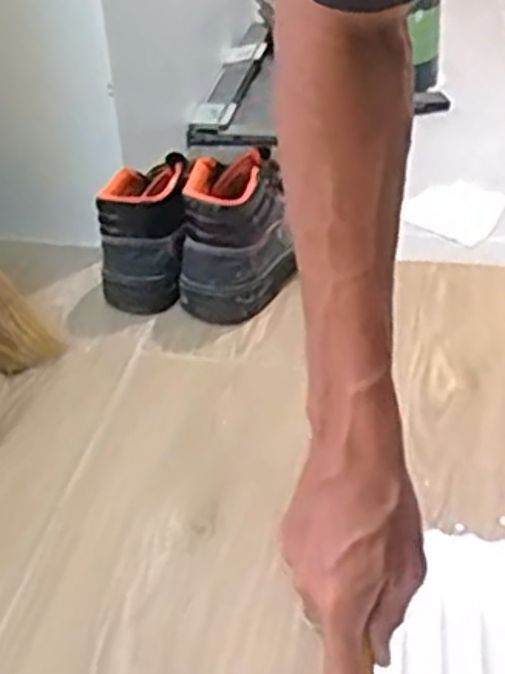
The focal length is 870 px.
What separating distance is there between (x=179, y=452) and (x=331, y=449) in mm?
322

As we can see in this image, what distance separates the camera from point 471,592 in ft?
2.21

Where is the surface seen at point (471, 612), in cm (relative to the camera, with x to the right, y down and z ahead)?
(14.1, 17.9, 66.0)

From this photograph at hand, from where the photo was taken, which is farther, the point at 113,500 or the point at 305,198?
the point at 113,500

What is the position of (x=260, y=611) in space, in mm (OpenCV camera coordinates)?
(1, 194, 688)

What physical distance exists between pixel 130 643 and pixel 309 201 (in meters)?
0.36

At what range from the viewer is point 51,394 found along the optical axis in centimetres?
89.5

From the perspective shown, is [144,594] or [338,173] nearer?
[338,173]

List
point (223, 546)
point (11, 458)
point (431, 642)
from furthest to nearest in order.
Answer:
1. point (11, 458)
2. point (223, 546)
3. point (431, 642)

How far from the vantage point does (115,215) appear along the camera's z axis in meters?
0.95

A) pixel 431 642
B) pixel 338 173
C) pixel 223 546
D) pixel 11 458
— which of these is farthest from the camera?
pixel 11 458

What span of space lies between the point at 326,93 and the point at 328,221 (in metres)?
0.07

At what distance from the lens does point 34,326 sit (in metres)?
0.95

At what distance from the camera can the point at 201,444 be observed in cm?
82.9

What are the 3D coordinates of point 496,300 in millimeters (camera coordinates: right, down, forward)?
(259, -46, 1005)

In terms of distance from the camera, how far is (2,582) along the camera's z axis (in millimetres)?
699

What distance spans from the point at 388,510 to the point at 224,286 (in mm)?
475

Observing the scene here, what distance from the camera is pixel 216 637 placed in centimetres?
67.1

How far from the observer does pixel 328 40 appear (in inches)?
17.14

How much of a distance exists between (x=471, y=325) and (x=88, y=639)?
0.50m

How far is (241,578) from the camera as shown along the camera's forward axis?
0.71m

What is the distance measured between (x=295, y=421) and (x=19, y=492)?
0.26 meters
